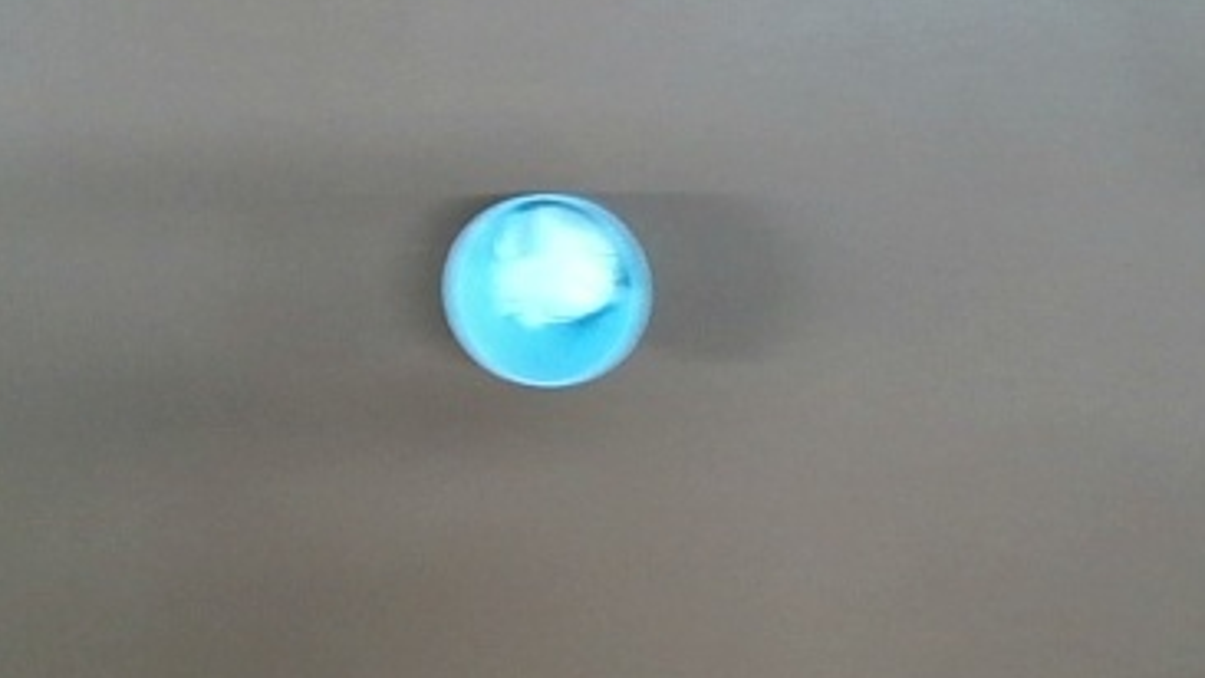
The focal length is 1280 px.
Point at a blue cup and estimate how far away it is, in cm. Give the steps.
Location: (544, 274)
Opposite edges: (442, 291), (650, 291)
Span in pixels = 650 - 442 = 208 px
Physical span: about 9.2 cm
Distance from the camera = focal length * physical span / span in pixels = 1280 * 9.2 / 208 = 56.6 cm
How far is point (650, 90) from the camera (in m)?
0.56
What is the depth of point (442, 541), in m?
0.61
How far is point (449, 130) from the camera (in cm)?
56.6
